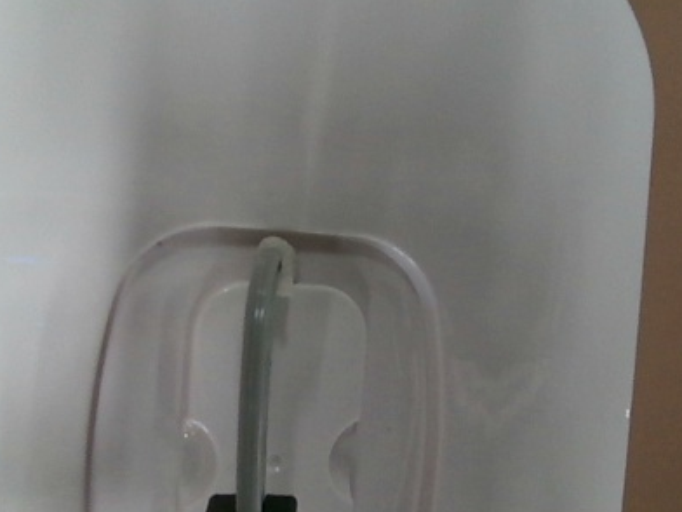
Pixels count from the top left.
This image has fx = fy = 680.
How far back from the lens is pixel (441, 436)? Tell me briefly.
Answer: Maybe 20.9 centimeters.
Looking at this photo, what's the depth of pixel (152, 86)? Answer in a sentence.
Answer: I'd estimate 18.3 centimeters.
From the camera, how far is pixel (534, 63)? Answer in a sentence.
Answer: The camera is 20.7 centimeters from pixel (534, 63).
